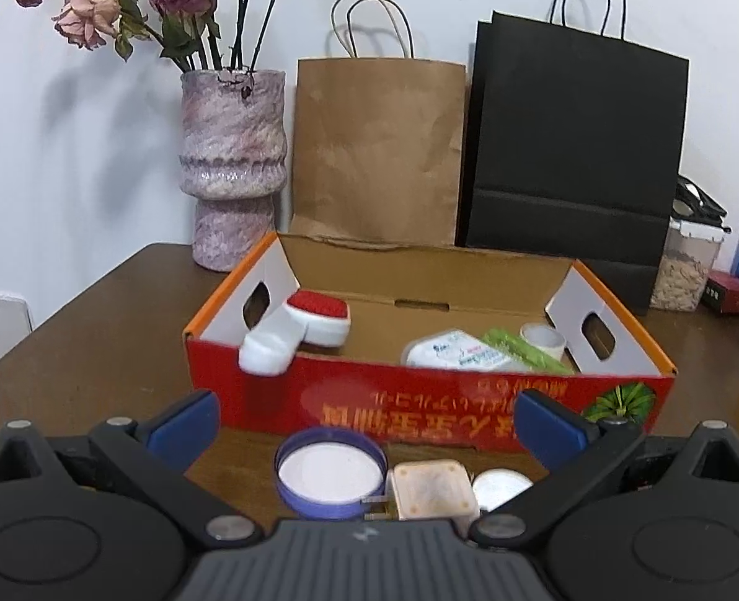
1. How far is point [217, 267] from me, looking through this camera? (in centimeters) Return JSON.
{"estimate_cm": 54.4}
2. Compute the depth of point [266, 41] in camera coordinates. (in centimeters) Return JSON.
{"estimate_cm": 53.0}
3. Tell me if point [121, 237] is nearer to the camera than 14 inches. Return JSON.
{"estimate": false}
